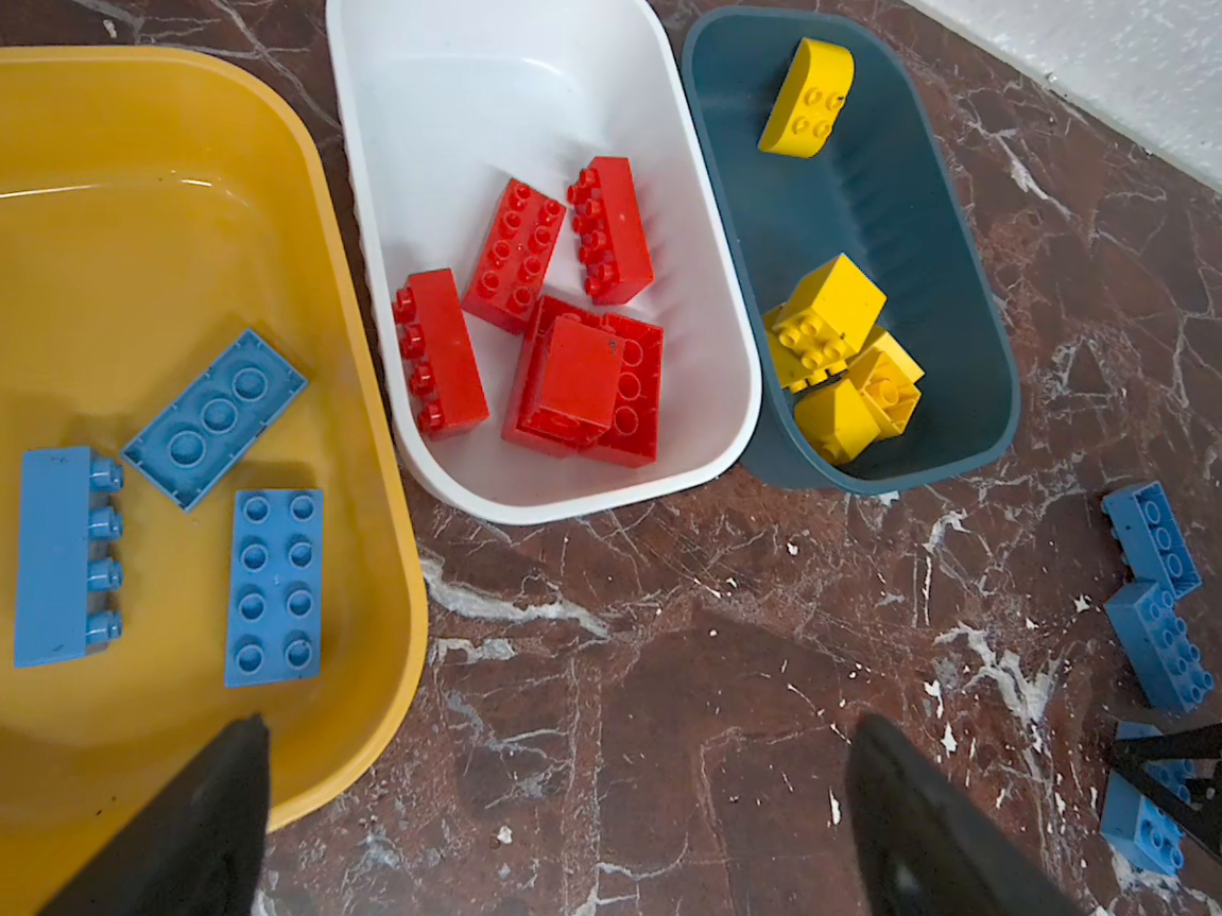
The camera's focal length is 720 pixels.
Laying a cloth over one half of the frame, right or left, which half leaves the blue brick seen at x=204, y=432 uncovered? Format: JSON
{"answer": "right"}
Which side edge of the frame is the yellow tub seen at x=13, y=229 farthest from: left or right? Format: JSON
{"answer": "right"}
